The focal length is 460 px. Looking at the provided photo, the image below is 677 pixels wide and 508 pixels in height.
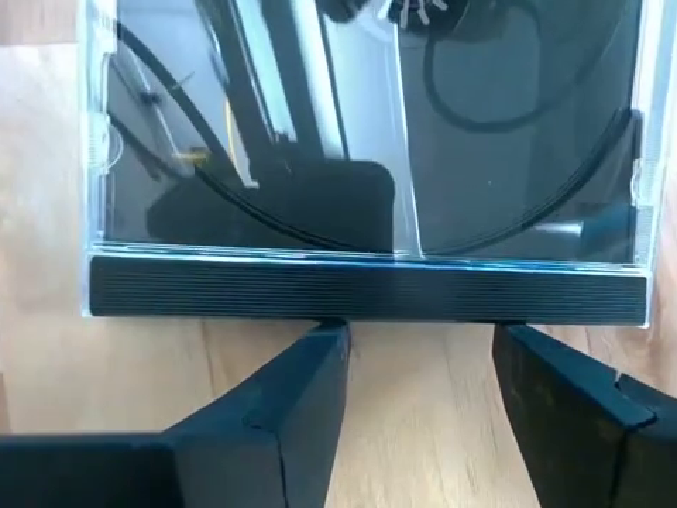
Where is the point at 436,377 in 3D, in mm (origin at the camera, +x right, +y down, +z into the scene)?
(24, 30, 109)

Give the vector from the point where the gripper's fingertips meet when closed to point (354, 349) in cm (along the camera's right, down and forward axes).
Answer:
(-1.7, 0.4, 0.0)

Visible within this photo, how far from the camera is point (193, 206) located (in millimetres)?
97

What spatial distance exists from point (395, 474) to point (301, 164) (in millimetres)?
73

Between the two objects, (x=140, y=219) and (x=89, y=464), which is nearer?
(x=89, y=464)

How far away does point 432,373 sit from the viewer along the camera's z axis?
109mm

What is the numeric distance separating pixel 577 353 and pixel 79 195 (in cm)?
10.7

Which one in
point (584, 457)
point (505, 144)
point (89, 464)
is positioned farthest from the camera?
point (505, 144)

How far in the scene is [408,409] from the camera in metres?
0.11

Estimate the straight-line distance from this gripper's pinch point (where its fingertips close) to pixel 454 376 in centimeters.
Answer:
1.4

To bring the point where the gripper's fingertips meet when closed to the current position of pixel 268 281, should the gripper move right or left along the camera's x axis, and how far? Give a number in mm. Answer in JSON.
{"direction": "left", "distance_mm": 35}

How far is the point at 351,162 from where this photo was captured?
0.10m

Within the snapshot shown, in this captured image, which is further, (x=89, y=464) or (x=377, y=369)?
(x=377, y=369)

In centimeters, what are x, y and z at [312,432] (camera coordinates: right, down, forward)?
(-0.4, 2.8, 7.3)

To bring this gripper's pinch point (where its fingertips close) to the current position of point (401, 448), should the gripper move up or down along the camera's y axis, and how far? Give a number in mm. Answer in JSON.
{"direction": "down", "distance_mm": 27}

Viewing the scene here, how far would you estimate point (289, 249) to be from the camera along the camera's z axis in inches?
3.76

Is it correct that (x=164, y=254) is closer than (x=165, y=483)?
No

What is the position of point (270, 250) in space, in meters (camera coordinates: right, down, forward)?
(-0.014, -0.001, 0.095)

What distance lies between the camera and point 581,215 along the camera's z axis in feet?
0.31

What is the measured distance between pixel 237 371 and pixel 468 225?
60 millimetres

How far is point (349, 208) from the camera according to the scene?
9.6cm

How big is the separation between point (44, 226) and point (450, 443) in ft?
0.34

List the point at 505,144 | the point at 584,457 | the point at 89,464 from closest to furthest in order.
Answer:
the point at 89,464, the point at 584,457, the point at 505,144

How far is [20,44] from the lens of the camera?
108mm

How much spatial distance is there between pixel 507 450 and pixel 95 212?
10.7 cm

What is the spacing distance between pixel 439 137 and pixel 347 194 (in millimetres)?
23

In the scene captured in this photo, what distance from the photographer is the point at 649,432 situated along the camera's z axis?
0.05m
